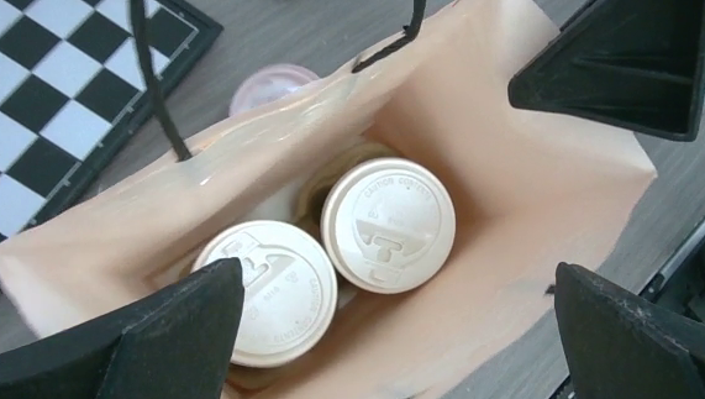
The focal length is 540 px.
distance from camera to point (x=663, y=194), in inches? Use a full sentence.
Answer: From the lens, point (x=663, y=194) is about 20.7 in away.
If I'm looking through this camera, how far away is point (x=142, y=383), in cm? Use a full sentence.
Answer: The estimated depth of point (x=142, y=383) from the camera is 9.7 cm.
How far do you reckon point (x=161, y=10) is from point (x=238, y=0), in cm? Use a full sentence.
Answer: distance from point (x=161, y=10) to point (x=238, y=0) is roughly 7.0 cm
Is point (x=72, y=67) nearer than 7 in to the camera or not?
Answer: Nope
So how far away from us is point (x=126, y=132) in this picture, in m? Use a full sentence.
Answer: Looking through the camera, point (x=126, y=132) is about 0.435 m away.
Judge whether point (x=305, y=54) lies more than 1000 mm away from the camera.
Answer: Nope
